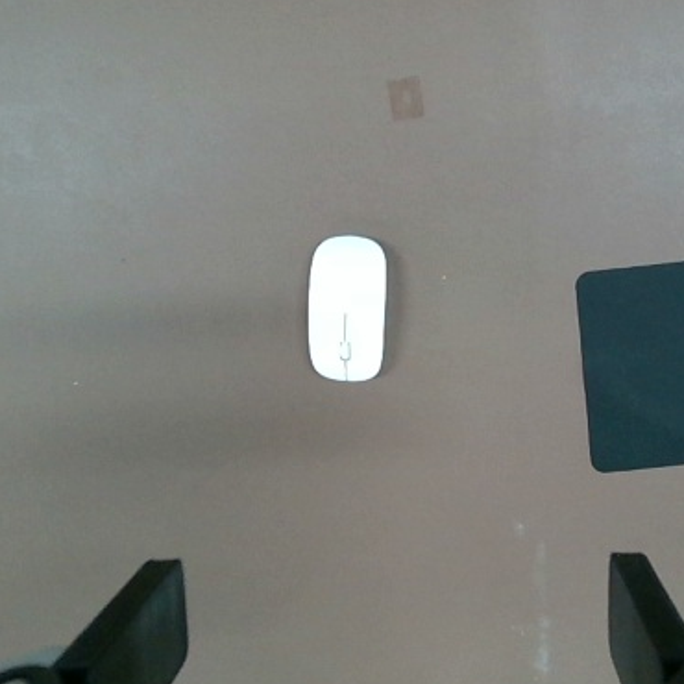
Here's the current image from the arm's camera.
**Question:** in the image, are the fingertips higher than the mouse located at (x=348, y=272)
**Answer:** No.

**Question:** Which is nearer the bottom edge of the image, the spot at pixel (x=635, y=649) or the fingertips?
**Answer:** The spot at pixel (x=635, y=649).

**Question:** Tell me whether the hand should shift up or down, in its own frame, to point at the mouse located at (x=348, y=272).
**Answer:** Up.

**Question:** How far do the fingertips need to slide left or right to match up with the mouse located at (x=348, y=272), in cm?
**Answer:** Left: 6.4cm.

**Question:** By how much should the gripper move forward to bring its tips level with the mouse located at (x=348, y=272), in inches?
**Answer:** Approximately 15.1in.

